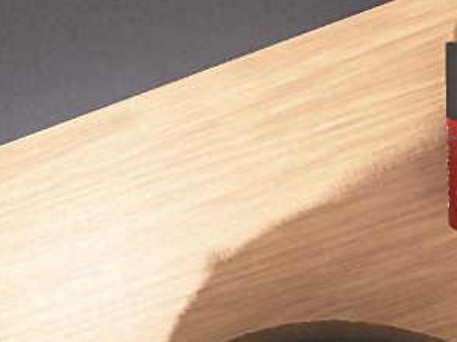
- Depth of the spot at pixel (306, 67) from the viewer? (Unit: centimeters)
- 14.7 cm
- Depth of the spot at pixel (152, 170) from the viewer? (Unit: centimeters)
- 15.8 cm
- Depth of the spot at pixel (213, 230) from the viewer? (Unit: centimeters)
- 16.1 cm
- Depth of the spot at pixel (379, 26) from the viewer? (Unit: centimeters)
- 14.2 cm
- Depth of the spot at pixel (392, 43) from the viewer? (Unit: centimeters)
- 14.3 cm
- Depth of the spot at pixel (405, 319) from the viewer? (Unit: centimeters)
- 16.1 cm
